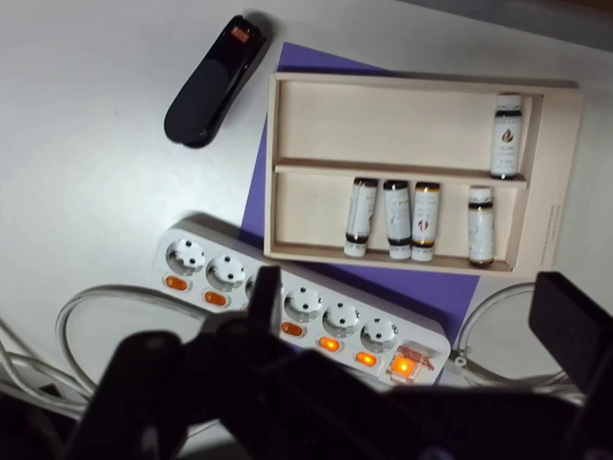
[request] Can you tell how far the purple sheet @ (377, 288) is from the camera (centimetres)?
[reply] 49.7 centimetres.
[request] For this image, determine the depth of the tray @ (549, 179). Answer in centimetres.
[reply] 43.5 centimetres.
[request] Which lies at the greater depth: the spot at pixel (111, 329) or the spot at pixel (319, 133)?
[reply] The spot at pixel (111, 329).
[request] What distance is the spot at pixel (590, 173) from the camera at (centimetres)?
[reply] 46.2 centimetres.
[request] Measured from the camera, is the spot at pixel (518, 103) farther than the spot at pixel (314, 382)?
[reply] Yes.
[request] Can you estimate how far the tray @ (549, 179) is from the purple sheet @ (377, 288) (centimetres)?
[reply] 19.9 centimetres.
